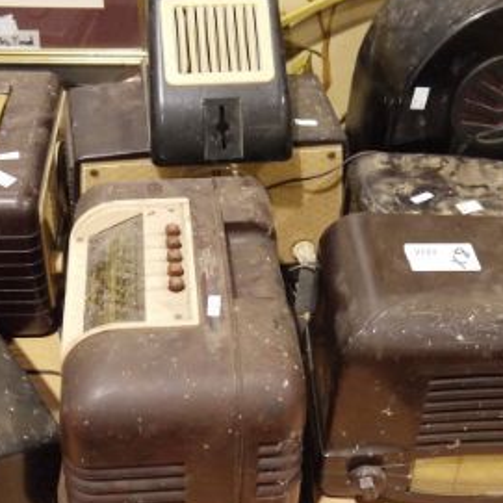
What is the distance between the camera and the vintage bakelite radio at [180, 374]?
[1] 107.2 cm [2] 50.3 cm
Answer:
1
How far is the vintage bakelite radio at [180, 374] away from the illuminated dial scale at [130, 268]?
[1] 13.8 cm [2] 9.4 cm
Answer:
1
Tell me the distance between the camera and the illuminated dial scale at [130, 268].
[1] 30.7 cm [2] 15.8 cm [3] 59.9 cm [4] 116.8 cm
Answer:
4
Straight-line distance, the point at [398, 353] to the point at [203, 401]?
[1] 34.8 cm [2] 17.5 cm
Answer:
2
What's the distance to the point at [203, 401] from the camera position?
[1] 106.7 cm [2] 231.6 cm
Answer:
1
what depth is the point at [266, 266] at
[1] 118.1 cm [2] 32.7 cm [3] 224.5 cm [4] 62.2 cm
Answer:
1
